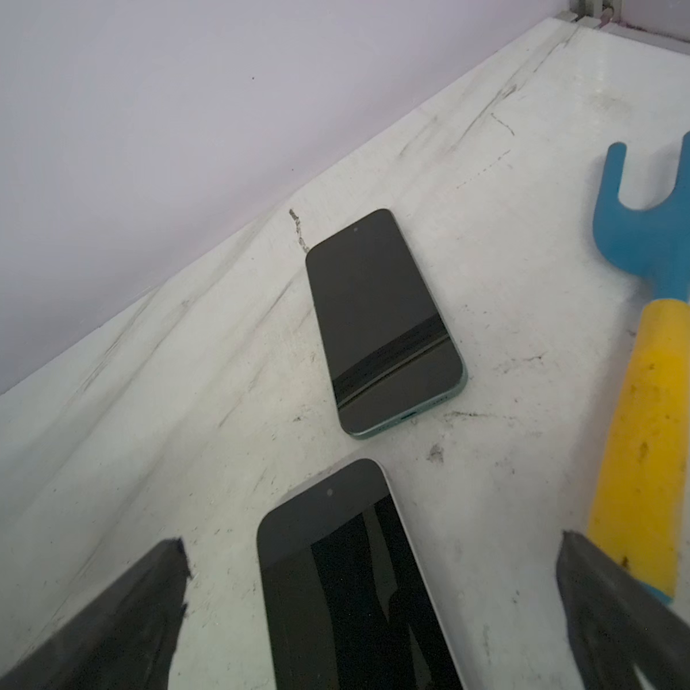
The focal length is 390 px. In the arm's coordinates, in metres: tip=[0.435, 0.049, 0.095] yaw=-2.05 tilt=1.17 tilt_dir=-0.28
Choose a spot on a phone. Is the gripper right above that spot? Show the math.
Phone: pixel (393, 360)
Spot straight below the gripper: (455, 597)
Offset right in the image ≈ -0.017 m
Offset up in the image ≈ 0.103 m
Image right, in the arm's axes = (cos(yaw), sin(yaw)) = (cos(-2.05), sin(-2.05)) = (-0.461, -0.887)
Image up, in the arm's axes = (-sin(yaw), cos(yaw)) = (0.887, -0.461)
Move = offset right × image right + offset up × image up = -0.017 × (-0.461, -0.887) + 0.103 × (0.887, -0.461) = (0.099, -0.032) m
Target = tip + move = (0.435, 0.049) + (0.099, -0.032) = (0.534, 0.017) m
Length of the move = √(0.099² + (-0.032)²) = 0.104 m
Lined up (within 0.02 m)? 0.104 ≥ 0.02, so no
